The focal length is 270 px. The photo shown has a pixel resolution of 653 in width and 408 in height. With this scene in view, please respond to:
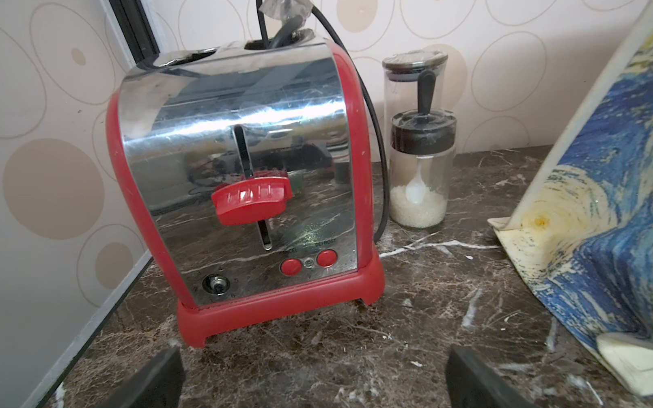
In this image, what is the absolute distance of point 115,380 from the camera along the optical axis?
0.688 ft

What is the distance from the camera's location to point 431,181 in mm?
285

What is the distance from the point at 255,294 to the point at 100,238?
0.902 feet

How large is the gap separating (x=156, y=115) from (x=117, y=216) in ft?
0.98

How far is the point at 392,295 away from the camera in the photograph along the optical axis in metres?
0.25

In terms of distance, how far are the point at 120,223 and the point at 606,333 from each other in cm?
51.7

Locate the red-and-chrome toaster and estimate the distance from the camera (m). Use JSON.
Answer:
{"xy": [244, 176], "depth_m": 0.165}

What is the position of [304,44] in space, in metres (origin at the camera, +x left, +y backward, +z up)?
(0.015, -0.179, 0.098)

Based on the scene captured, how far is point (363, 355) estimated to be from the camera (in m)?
0.21

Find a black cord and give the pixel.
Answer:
(285, 27)

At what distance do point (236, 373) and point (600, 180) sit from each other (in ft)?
0.98

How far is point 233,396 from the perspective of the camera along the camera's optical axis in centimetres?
19.2

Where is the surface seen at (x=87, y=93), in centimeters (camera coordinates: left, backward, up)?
(31.0, -33.8, 13.3)

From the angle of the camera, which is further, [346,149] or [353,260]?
[353,260]

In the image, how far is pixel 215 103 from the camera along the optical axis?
155mm

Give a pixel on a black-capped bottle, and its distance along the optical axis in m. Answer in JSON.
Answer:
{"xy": [420, 167], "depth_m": 0.278}

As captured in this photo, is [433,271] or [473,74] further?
[473,74]

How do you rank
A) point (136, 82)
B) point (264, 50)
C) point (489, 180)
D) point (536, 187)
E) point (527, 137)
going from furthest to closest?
point (527, 137), point (489, 180), point (536, 187), point (264, 50), point (136, 82)

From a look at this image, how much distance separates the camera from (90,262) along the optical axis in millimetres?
323

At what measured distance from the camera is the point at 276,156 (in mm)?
166

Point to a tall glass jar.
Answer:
(412, 75)
